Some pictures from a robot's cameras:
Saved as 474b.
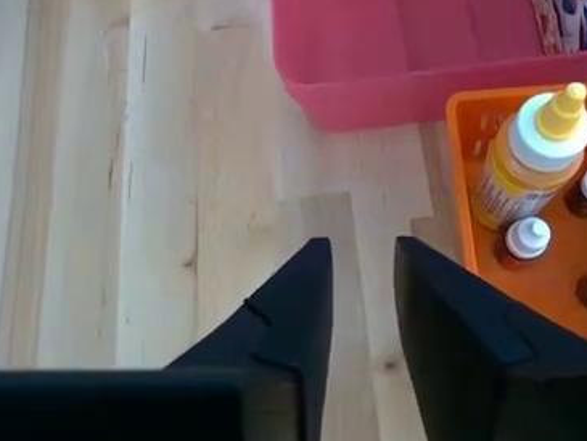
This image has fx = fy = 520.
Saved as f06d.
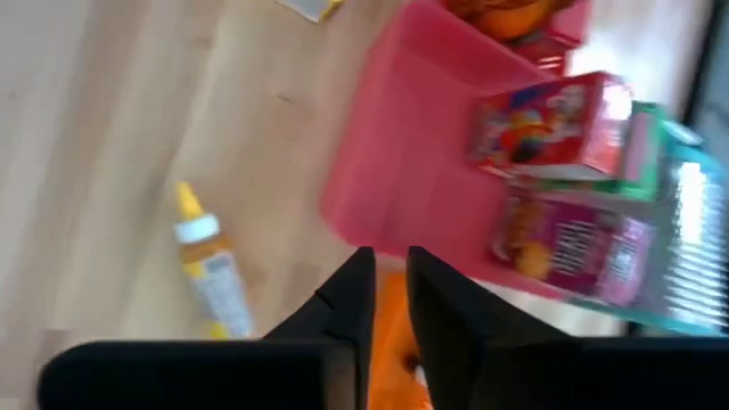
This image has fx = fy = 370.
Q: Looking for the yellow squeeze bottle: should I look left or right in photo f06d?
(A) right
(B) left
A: B
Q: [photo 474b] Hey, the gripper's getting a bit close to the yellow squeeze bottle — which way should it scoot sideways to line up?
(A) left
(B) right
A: B
